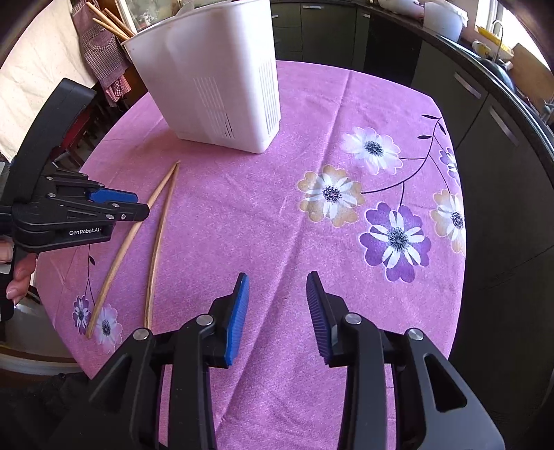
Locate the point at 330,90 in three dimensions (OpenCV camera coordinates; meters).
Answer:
(0.083, -0.207, 0.264)

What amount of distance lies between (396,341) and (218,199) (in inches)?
7.18

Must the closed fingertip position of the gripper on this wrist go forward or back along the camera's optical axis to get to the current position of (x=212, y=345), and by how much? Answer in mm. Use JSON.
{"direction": "back", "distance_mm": 60}

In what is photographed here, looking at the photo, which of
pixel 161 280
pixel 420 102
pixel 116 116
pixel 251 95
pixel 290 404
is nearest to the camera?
pixel 290 404

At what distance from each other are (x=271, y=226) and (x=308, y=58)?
1737mm

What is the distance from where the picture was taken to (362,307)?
0.147 metres

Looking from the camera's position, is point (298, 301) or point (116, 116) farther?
point (116, 116)

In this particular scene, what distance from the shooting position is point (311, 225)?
7.04 inches

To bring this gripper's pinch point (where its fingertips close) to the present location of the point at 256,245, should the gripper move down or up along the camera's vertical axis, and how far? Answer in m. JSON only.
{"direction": "up", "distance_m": 0.023}

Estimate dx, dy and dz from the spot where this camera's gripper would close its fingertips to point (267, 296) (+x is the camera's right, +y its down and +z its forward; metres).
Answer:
(-0.007, 0.015, 0.029)

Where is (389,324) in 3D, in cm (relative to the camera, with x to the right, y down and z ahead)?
(8.9, 7.6, 13.8)

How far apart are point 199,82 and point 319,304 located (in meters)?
0.187

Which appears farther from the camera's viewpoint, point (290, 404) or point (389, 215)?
point (389, 215)

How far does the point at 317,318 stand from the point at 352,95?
1.000 feet

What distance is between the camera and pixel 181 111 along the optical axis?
0.619 ft

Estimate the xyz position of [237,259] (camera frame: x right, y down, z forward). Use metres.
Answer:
(-0.031, 0.026, 0.173)

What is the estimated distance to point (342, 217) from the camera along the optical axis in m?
0.179

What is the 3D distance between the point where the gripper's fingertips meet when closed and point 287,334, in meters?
0.046

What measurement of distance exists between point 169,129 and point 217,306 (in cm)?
27.8

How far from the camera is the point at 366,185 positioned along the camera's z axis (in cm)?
19.0

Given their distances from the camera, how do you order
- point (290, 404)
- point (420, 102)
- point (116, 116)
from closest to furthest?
point (290, 404) → point (420, 102) → point (116, 116)

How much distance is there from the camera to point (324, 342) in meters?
0.073

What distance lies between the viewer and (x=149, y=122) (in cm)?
28.2

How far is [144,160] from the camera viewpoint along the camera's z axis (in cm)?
24.1

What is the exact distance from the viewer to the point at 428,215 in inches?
6.72

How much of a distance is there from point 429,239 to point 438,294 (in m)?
0.052

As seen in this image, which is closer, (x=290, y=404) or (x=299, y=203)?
(x=290, y=404)
